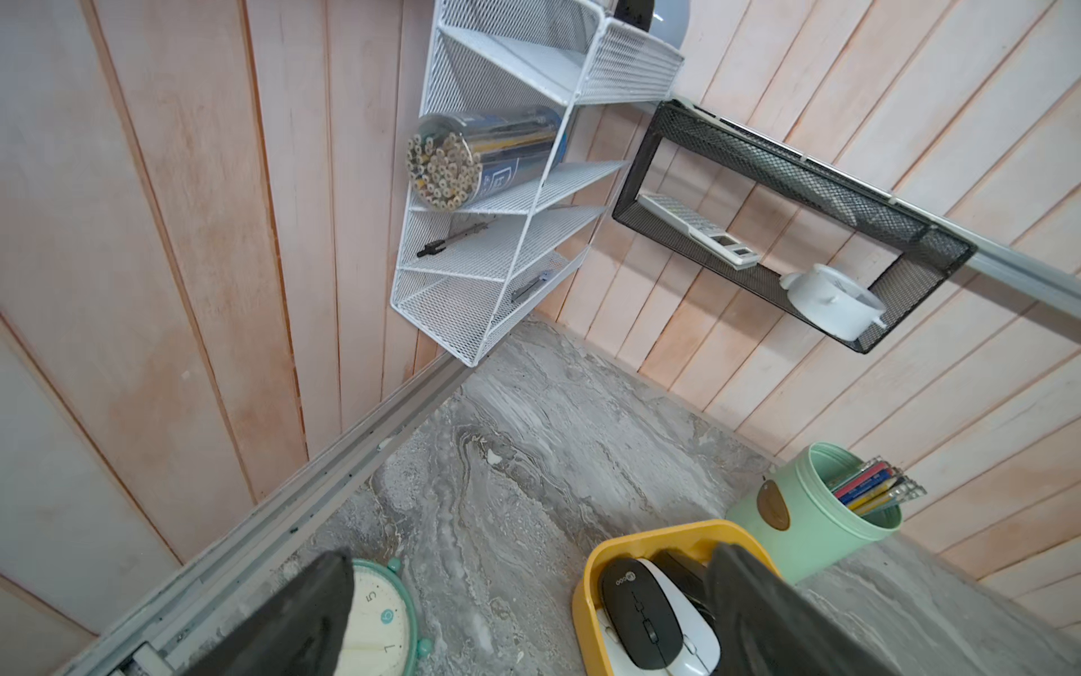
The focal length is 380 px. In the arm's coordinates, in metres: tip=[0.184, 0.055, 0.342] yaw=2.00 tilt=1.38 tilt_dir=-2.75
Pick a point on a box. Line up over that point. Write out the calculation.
Box: pixel (585, 584)
Spot straight below the gripper: below the picture
Gap right in the picture ≈ 0.116 m
Gap up in the picture ≈ 0.112 m
Picture right, in the arm's axes = (cos(yaw), sin(yaw)) = (cos(2.00), sin(2.00)) = (-0.416, 0.909)
Picture up, in the arm's axes = (-sin(yaw), cos(yaw)) = (-0.909, -0.416)
Move = gap right × picture right + gap up × picture up = 0.116 × (-0.416, 0.909) + 0.112 × (-0.909, -0.416) = (-0.150, 0.059) m
Target = tip + move = (0.184, 0.055) + (-0.150, 0.059) = (0.034, 0.114) m
Distance to move = √((-0.150)² + 0.059²) = 0.161 m
Lined up to begin with (within 0.02 m)? 0.161 ≥ 0.02, so no
